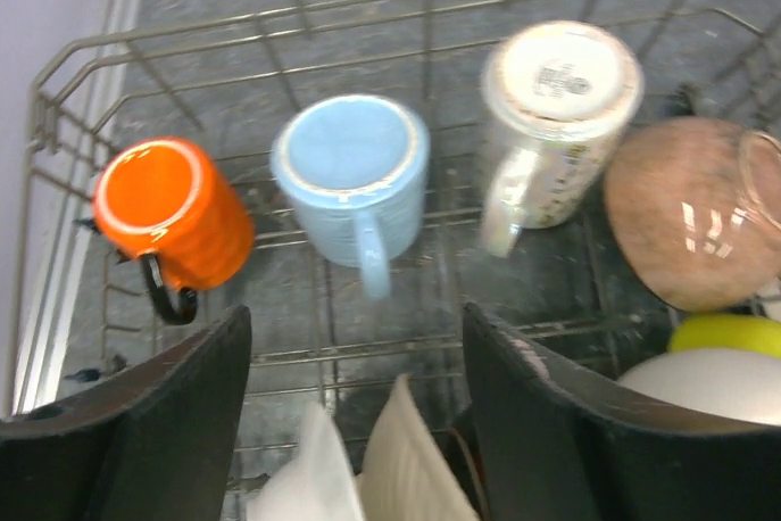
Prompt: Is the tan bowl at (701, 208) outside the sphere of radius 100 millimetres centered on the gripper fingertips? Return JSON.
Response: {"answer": true}

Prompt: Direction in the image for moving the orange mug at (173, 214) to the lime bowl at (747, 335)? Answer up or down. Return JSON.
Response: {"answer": "down"}

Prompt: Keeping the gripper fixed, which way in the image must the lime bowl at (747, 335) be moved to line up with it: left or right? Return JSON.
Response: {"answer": "left"}

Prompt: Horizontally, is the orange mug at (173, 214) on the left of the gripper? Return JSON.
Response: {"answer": true}

